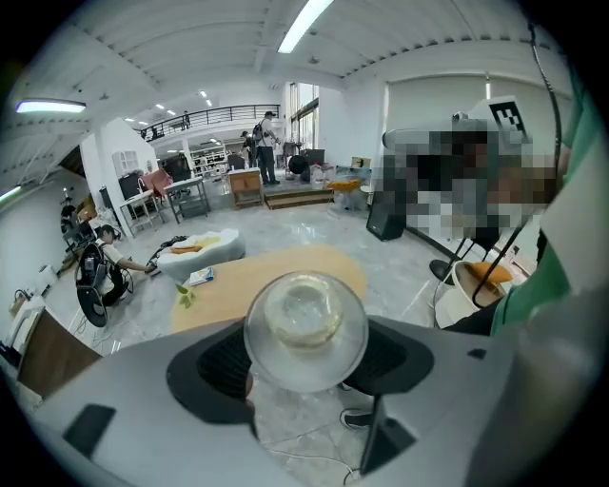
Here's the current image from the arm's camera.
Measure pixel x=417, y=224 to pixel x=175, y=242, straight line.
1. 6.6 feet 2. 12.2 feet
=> 2.
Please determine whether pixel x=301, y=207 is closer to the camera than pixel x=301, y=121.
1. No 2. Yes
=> 2.
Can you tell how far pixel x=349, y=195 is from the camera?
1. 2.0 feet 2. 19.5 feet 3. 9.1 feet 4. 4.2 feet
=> 3.
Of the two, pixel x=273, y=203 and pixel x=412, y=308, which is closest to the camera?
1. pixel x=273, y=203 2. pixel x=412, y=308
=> 2.
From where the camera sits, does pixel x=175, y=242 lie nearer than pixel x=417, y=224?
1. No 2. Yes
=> 2.
